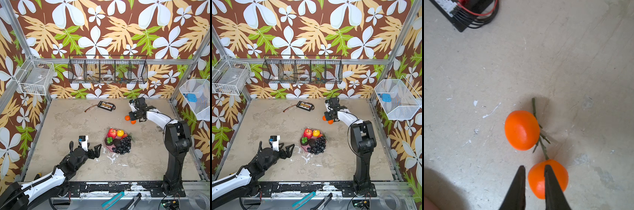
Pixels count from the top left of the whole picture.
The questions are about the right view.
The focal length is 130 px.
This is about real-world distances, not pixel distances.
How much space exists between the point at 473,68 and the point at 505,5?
0.098 metres

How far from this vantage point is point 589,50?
173 millimetres

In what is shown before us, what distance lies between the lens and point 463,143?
171mm

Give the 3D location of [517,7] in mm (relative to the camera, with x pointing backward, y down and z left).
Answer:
(-183, -134, 16)

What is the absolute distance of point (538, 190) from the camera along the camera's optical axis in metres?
0.128

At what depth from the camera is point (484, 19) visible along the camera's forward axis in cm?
17.1

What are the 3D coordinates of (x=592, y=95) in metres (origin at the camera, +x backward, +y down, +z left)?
(-0.168, -0.012, -0.087)

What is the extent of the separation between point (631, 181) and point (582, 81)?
13.4 centimetres

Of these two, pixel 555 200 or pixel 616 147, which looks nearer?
pixel 555 200

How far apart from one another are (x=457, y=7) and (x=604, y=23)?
20.2 centimetres

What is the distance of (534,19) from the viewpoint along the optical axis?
180mm

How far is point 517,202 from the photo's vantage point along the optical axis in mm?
64

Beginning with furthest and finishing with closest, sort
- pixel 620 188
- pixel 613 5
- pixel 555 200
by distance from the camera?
pixel 613 5 > pixel 620 188 > pixel 555 200

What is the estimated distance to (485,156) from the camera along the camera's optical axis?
0.551 ft

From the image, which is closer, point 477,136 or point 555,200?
point 555,200

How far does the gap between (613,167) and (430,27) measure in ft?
1.021

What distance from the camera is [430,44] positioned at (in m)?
0.184
